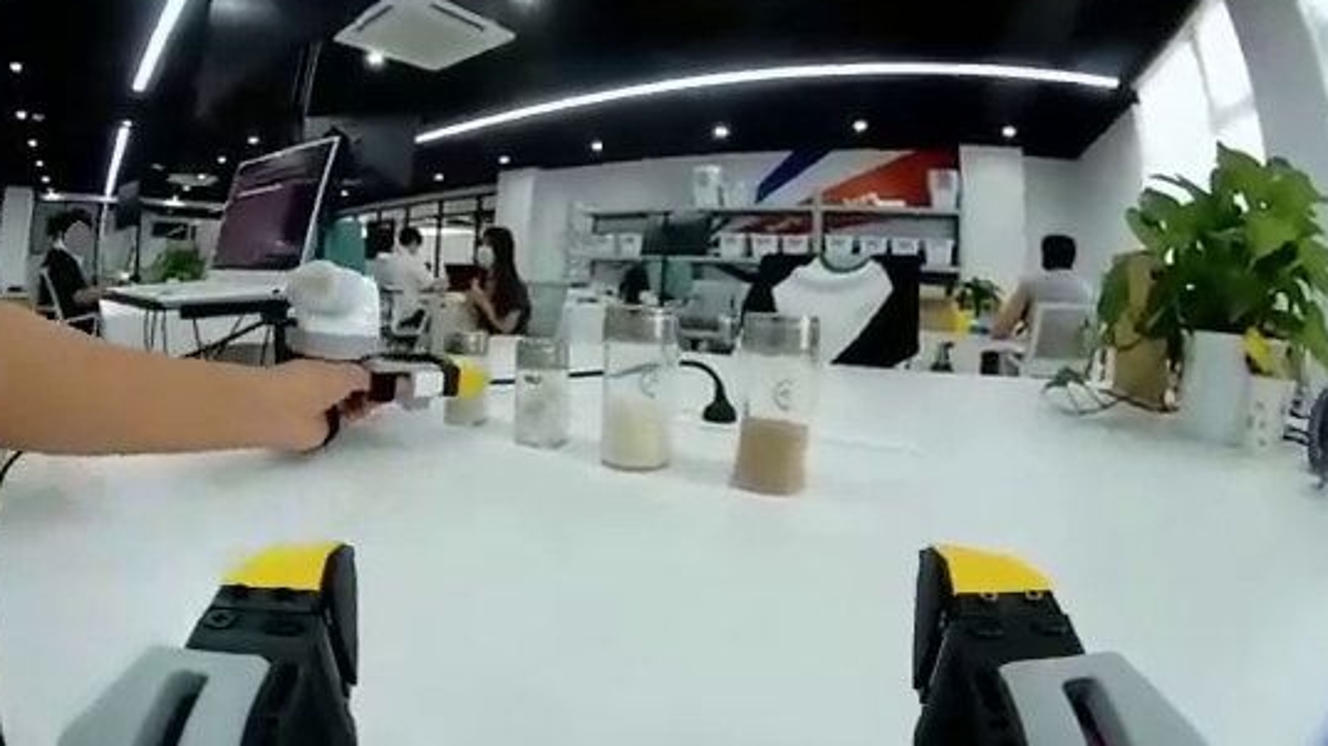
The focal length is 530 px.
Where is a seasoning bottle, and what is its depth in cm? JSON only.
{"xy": [781, 363], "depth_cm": 33.1}
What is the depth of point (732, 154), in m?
5.527
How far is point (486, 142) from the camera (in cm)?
537.1
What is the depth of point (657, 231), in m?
3.997
